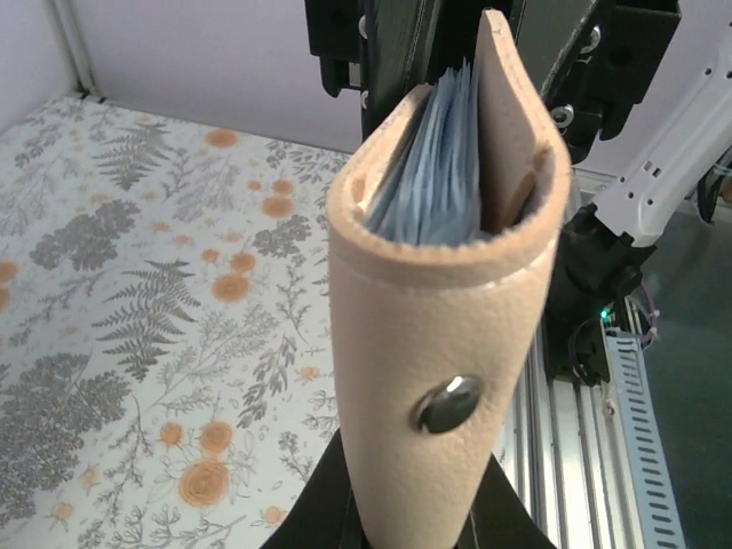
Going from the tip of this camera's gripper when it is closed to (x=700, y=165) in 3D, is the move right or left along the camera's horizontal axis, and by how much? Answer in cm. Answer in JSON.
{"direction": "right", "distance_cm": 28.2}

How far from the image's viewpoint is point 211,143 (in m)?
0.743

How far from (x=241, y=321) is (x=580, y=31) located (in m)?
0.489

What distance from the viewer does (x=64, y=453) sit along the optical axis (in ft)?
1.430

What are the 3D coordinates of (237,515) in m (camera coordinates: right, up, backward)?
(-0.106, -0.199, -0.415)

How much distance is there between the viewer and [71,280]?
555 millimetres

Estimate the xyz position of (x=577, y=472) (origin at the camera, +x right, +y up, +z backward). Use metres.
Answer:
(0.203, -0.191, -0.461)

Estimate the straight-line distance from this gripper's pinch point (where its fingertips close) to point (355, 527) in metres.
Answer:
0.039

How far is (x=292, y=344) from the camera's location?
529 mm

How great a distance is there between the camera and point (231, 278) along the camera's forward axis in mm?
578

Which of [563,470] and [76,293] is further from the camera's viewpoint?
[76,293]

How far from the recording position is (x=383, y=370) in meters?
0.046

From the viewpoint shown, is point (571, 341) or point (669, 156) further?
point (571, 341)

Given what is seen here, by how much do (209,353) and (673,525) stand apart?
471 millimetres

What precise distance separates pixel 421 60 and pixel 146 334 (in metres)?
0.493

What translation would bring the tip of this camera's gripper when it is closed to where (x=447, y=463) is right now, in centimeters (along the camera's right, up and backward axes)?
(0.1, 1.4, 4.2)

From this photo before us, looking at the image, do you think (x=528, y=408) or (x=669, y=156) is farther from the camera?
(x=528, y=408)

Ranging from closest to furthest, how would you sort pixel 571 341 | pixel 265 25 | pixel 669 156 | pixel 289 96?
pixel 669 156
pixel 571 341
pixel 265 25
pixel 289 96

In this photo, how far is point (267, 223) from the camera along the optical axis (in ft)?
2.114

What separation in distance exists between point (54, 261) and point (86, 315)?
9.1cm

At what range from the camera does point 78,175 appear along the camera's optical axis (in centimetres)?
66.7

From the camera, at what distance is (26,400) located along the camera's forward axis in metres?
0.463

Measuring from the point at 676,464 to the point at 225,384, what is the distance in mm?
455

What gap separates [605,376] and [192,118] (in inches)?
29.07

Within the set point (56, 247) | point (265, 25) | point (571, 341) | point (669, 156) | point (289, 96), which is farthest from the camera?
point (289, 96)

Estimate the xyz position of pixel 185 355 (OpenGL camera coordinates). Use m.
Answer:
(-0.180, -0.081, -0.509)

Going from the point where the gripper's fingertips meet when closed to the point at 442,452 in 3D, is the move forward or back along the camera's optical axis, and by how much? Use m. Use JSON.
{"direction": "back", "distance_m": 0.043}
